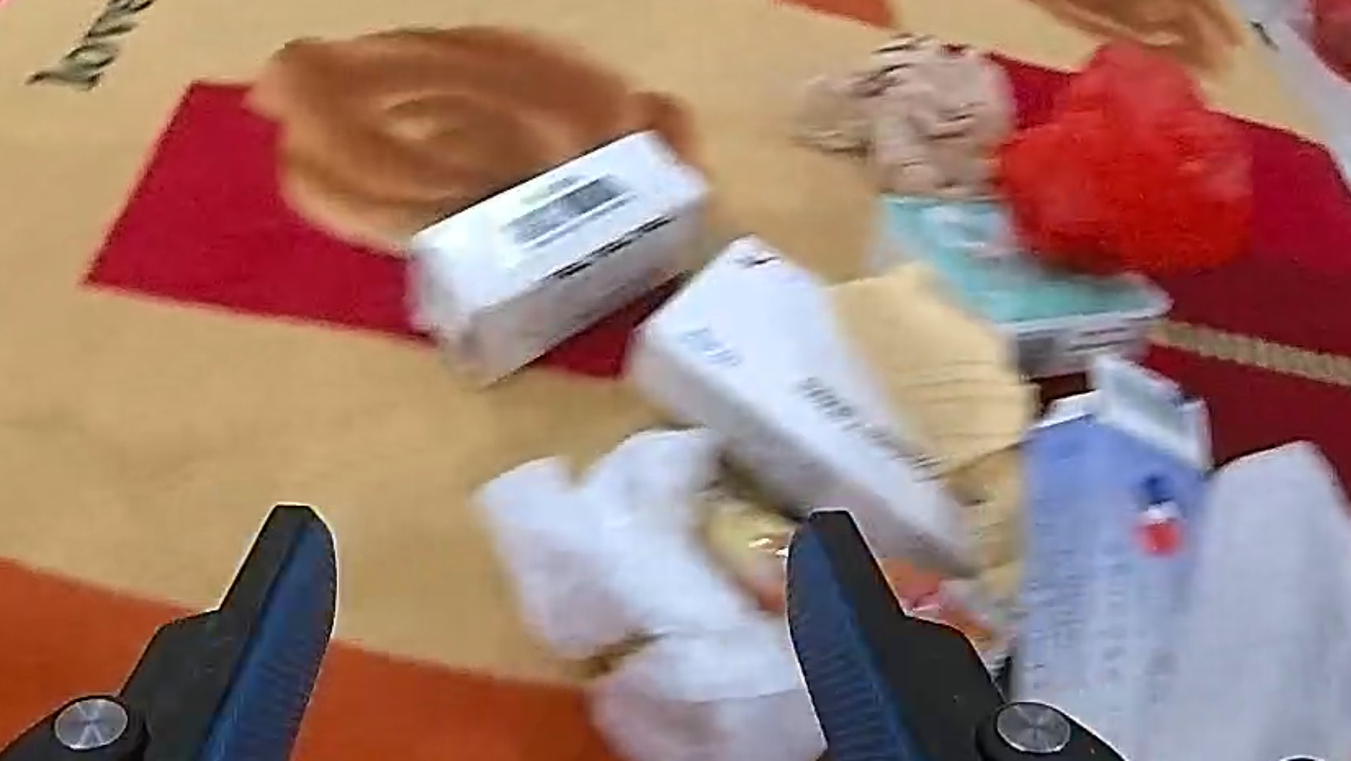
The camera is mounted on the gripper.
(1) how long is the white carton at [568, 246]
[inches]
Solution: 3 in.
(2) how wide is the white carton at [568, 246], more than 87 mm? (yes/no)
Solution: No.
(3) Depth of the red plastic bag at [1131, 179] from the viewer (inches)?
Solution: 8 in.
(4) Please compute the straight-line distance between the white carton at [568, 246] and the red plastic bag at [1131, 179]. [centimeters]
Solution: 13 cm.
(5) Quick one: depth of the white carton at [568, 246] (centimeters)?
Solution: 24 cm.
